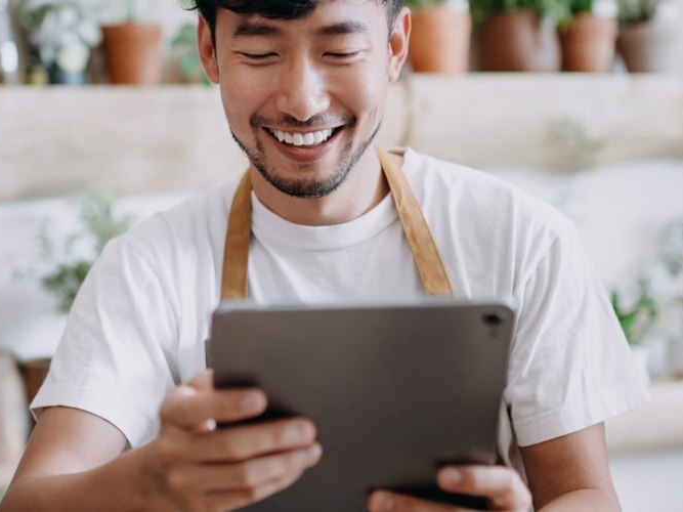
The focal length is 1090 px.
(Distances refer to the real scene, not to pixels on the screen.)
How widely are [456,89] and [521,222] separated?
156cm

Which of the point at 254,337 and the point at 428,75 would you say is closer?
the point at 254,337

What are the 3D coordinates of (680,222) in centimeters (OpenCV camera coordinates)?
(102, -10, 350)

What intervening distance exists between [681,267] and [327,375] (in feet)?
9.17

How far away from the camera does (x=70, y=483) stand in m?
1.08

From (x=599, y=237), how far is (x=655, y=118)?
40cm

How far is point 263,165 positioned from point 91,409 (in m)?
0.36

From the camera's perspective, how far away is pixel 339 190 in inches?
54.2

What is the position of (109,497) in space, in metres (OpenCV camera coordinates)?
(-0.22, 0.23, 1.01)

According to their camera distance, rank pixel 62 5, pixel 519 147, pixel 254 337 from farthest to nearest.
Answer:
pixel 519 147, pixel 62 5, pixel 254 337

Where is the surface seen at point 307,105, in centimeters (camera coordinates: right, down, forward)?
(-4, -17, 127)

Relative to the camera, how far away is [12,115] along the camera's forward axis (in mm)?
2327

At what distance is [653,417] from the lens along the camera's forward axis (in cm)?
304

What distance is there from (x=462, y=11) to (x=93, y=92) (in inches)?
40.2

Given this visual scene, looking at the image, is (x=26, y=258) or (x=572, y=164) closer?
(x=26, y=258)

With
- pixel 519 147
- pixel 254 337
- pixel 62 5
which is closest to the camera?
pixel 254 337

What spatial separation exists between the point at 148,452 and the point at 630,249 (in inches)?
107

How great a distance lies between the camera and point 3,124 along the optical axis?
2.32 m

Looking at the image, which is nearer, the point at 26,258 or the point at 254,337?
the point at 254,337

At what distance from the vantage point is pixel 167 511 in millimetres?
964

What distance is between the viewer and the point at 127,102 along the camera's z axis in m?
2.47

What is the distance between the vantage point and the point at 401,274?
1.37 metres

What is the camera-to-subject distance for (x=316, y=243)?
1369 millimetres
